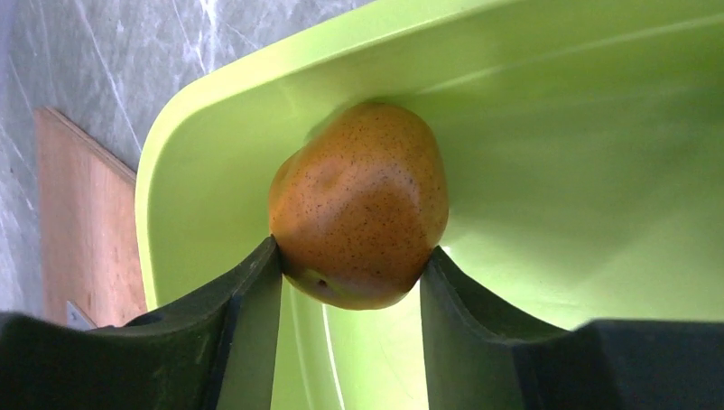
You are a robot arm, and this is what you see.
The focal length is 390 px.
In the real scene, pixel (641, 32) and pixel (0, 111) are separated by 55.3 centimetres, point to point.
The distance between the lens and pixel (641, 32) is 8.6 centimetres.
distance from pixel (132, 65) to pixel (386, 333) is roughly 24.3 centimetres
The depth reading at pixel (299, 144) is 15.1 centimetres.
